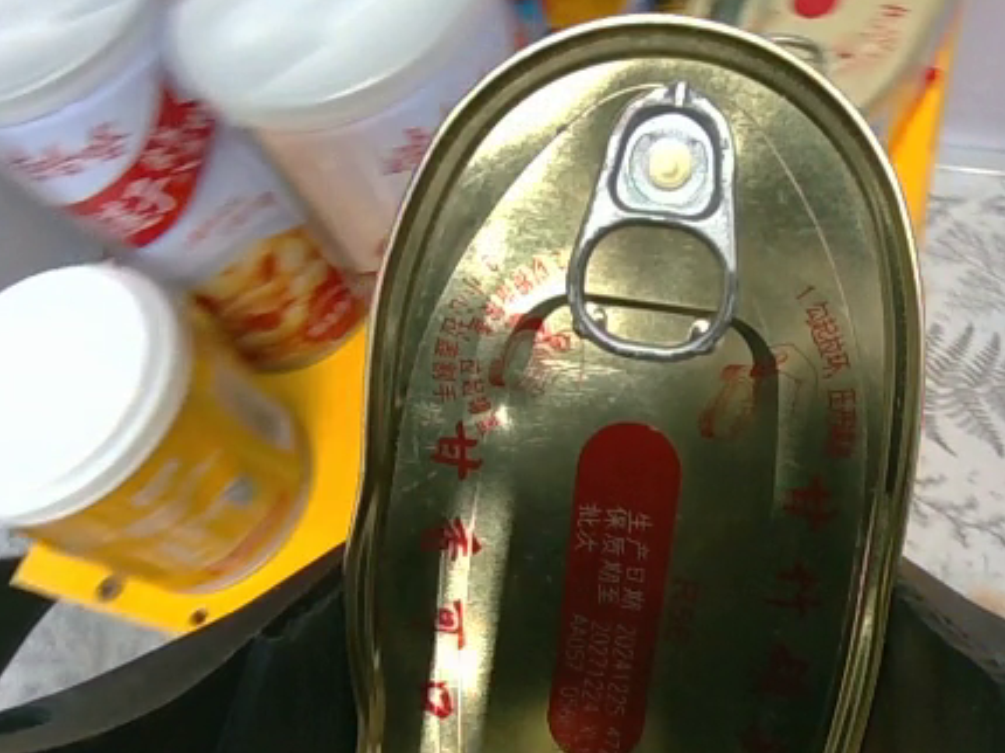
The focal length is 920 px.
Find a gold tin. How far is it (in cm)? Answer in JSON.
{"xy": [641, 438], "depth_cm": 11.6}
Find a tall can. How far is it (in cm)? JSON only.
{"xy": [24, 38], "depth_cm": 19.0}
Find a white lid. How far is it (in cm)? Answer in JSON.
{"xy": [54, 389], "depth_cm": 20.7}
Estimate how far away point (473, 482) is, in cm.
11.8
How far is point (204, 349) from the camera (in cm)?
22.6
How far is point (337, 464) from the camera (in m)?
0.271
